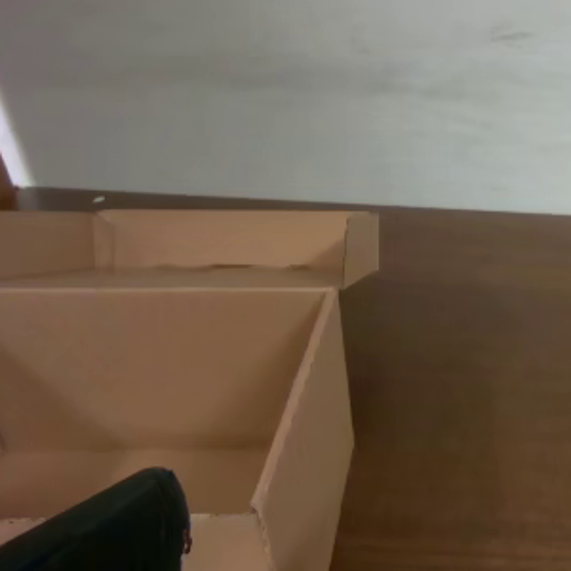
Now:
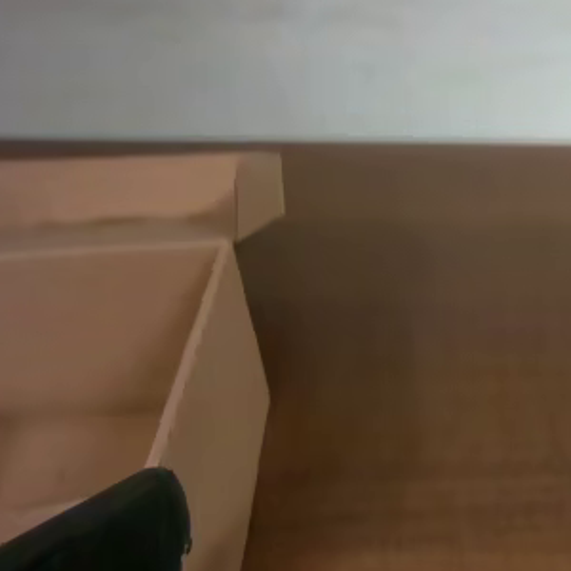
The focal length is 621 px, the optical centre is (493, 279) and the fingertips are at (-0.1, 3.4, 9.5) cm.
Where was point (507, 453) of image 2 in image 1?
out of view
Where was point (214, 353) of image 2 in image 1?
[318, 389]
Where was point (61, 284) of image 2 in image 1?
[182, 317]
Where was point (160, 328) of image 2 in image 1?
[264, 366]
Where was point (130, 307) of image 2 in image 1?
[239, 344]
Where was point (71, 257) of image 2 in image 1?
[194, 292]
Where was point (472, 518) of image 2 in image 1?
out of view
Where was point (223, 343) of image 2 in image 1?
[323, 385]
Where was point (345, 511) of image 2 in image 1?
[424, 563]
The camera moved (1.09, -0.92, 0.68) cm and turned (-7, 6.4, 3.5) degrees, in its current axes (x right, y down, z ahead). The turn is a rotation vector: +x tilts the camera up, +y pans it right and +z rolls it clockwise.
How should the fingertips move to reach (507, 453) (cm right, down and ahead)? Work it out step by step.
In image 1: out of view, so can't triangulate
Depth by eye ≈ 31.1 cm
Right of the camera = (x - centre x) · depth / focal length = (507 - 493) · 31.1 / 621 = 0.7 cm
Down from the camera = (y - centre y) · depth / focal length = (453 - 279) · 31.1 / 621 = 8.7 cm
From the fingertips = (right, down, depth) - fingertips = (0.7, 8.7, 31.1) - (-0.1, 3.4, 9.5) = (0.8, 5.3, 21.6) cm
Is that point where the fingertips would close? no
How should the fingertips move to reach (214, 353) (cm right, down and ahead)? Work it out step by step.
In image 1: (318, 389)
Lens distortion: small
Without the rotation = (318, 389) rotated by (7, -6.4, -3.5) degrees = (249, 327)
Parallax in x = 249 - 214 = 35 px
Pixels from centre = 249 - 493 = -244 px
Depth = (focal length · move right - pixels from centre · move ahead) / parallax = (621 · 1.09 - (-244) · 0.68) / 35 = (676.89 - (-165.92)) / 35 = 842.81 / 35 = 24.1 cm
Right of the camera = (x - centre x) · depth / focal length = (214 - 493) · 24.1 / 621 = -10.8 cm
Down from the camera = (y - centre y) · depth / focal length = (353 - 279) · 24.1 / 621 = 2.9 cm
From the fingertips = (right, down, depth) - fingertips = (-10.8, 2.9, 24.1) - (-0.1, 3.4, 9.5) = (-10.7, -0.5, 14.6) cm
Is that point where the fingertips would close? no
